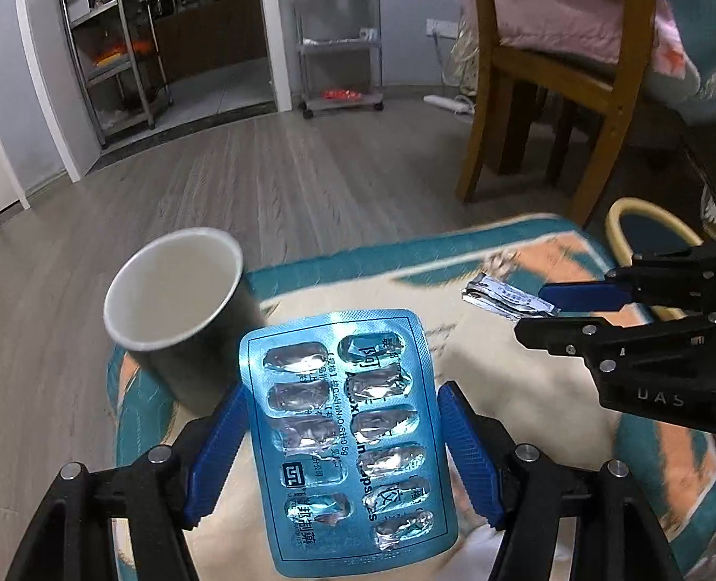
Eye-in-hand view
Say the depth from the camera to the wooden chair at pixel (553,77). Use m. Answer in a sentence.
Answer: From where the picture was taken, the wooden chair at pixel (553,77) is about 0.402 m away.
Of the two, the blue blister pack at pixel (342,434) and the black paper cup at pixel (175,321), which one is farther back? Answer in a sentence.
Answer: In this photo, of the blue blister pack at pixel (342,434) and the black paper cup at pixel (175,321), the more distant one is the black paper cup.
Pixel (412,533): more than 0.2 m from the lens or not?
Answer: no
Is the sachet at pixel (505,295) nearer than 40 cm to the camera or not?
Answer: yes
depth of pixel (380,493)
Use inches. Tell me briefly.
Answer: Along the camera's viewing axis, pixel (380,493) is 3.7 in out.
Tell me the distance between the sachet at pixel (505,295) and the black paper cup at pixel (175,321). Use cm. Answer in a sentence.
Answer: The Euclidean distance from the sachet at pixel (505,295) to the black paper cup at pixel (175,321) measures 19.7 cm.
